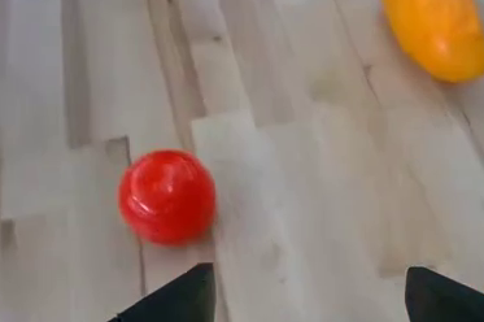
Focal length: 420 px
Seen from the wrist camera, if the arm fetches the pink-red ball and brings it back to the gripper's starting point, is the trip back a move to the left?
Answer:
no
To put the pink-red ball at the image centre by sliding the object itself, should it move right or left?
Answer:
right
